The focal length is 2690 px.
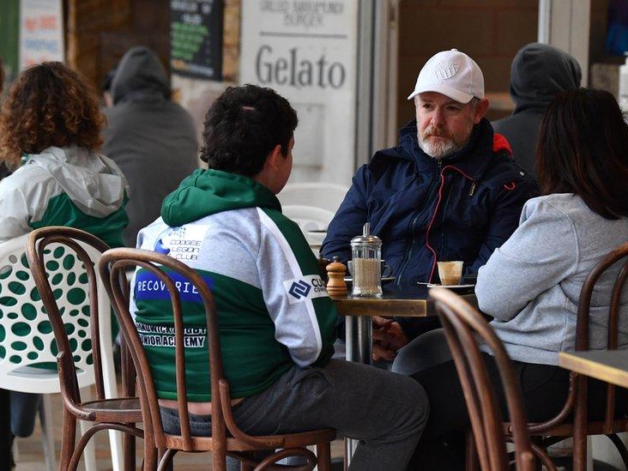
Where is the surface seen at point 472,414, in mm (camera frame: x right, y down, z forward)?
(269, 305, 4577)

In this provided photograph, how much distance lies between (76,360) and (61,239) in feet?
3.31

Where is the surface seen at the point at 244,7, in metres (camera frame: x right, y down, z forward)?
(-0.34, -1.12, 13.24)

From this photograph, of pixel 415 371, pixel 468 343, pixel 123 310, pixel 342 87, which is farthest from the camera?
pixel 342 87

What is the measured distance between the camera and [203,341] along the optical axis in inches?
214

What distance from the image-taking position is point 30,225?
7.32m

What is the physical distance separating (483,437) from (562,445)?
13.1ft

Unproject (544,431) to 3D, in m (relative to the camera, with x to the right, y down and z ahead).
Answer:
(0.50, 0.43, 5.90)

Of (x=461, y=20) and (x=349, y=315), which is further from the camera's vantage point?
(x=461, y=20)

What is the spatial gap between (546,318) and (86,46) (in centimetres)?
1048

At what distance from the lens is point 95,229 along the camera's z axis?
299 inches

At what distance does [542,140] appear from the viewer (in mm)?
6033

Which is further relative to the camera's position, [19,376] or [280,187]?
[19,376]

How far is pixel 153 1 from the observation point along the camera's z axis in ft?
54.8

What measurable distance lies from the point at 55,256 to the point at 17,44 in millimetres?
10715

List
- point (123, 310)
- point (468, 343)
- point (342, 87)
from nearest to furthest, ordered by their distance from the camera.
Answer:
point (468, 343)
point (123, 310)
point (342, 87)

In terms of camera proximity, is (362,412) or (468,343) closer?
(468,343)

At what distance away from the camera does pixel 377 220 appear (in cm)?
724

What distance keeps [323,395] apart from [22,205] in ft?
6.50

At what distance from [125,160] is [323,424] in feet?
19.8

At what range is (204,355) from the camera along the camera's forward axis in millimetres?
5443

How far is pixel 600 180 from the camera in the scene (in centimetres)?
584

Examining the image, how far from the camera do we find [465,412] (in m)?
6.15
